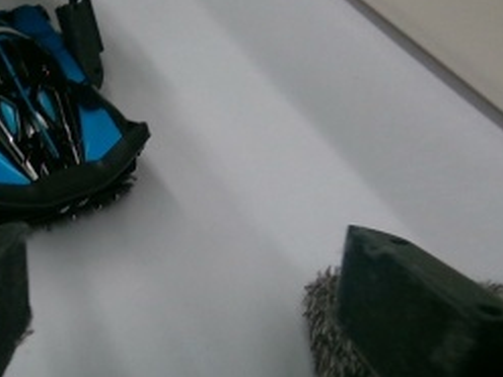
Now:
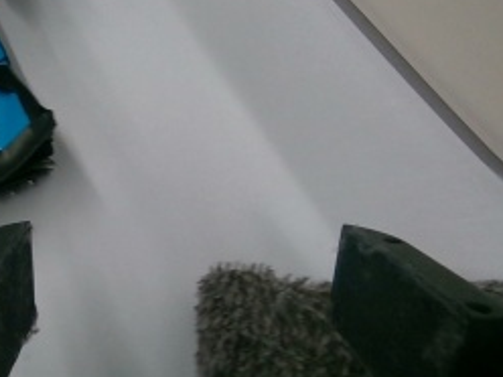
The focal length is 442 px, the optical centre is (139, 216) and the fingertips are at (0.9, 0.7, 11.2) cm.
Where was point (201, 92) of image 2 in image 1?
[271, 113]
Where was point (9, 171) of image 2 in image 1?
[107, 180]
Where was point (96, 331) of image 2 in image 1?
[185, 339]
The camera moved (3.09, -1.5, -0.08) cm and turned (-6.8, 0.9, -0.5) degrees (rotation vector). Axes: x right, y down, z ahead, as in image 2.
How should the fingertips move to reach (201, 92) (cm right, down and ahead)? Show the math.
In image 1: (271, 113)
Lens distortion: small
Without the rotation = (271, 113) rotated by (6.8, -0.9, 0.5) degrees = (269, 58)
Parallax in x = 269 - 201 = 68 px
Pixels from centre = 269 - 139 = 130 px
Depth = (focal length * move right - pixels from centre * move ahead) / parallax = (442 * 3.09 - 130 * (-0.08)) / 68 = (1365.78 - (-10.4)) / 68 = 1376.18 / 68 = 20.2 cm
Right of the camera = (x - centre x) * depth / focal length = (201 - 139) * 20.2 / 442 = 2.8 cm
Down from the camera = (y - centre y) * depth / focal length = (92 - 216) * 20.2 / 442 = -5.7 cm
Offset = (right, down, depth) - fingertips = (2.8, -5.7, 20.2) - (0.9, 0.7, 11.2) = (1.9, -6.4, 9.0) cm
Between the fingers? no
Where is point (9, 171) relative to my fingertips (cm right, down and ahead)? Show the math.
In image 1: (107, 180)
Lens distortion: small
Without the rotation = (107, 180) rotated by (6.8, -0.9, 0.5) degrees = (100, 126)
Parallax in x = 100 - 9 = 91 px
Pixels from centre = 100 - 139 = -39 px
Depth = (focal length * move right - pixels from centre * move ahead) / parallax = (442 * 3.09 - (-39) * (-0.08)) / 91 = (1365.78 - 3.12) / 91 = 1362.66 / 91 = 15.0 cm
Right of the camera = (x - centre x) * depth / focal length = (9 - 139) * 15.0 / 442 = -4.4 cm
Down from the camera = (y - centre y) * depth / focal length = (171 - 216) * 15.0 / 442 = -1.5 cm
Offset = (right, down, depth) - fingertips = (-4.4, -1.5, 15.0) - (0.9, 0.7, 11.2) = (-5.3, -2.2, 3.8) cm
Between the fingers? no
